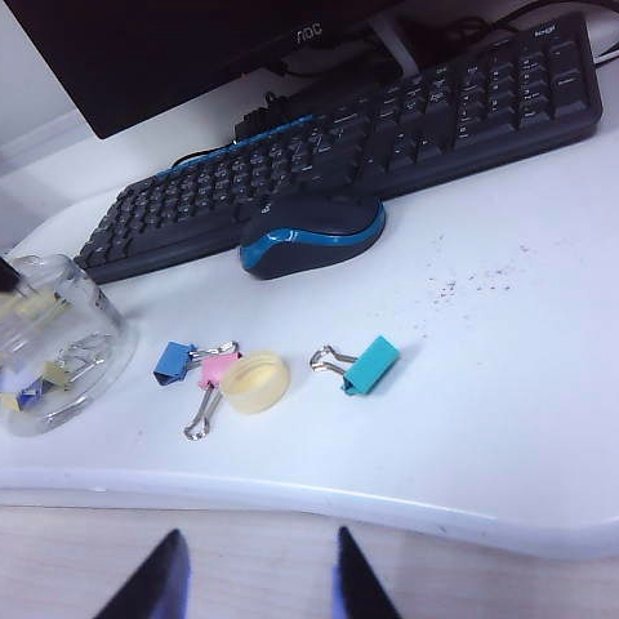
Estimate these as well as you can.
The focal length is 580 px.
From which side should air be blown at the pink clip @ [216, 364] to move it away from the photo's middle, right or left?
=> Right.
Turned a quarter turn counterclockwise, would the teal clip @ [370, 366] sit above the pink clip @ [216, 364] in the picture?
=> Yes.
